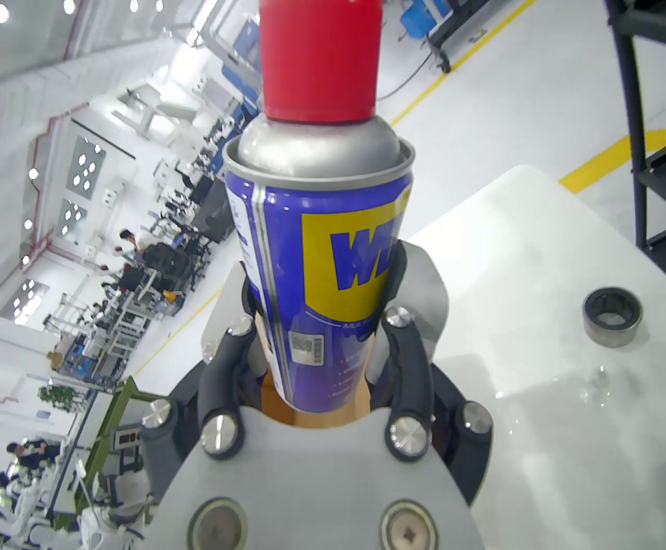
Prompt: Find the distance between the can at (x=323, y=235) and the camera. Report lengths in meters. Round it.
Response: Roughly 0.07 m from the viewpoint.

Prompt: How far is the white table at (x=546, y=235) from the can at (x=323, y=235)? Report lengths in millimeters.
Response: I get 450 mm.

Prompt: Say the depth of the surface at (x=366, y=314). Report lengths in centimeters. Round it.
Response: The surface at (x=366, y=314) sits about 10 cm away.

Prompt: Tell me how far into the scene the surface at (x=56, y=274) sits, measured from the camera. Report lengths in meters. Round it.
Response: Its depth is about 5.01 m.

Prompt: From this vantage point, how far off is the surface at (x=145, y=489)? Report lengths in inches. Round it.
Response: 14 in.

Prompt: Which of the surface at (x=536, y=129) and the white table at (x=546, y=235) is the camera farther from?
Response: The surface at (x=536, y=129), I'd say.

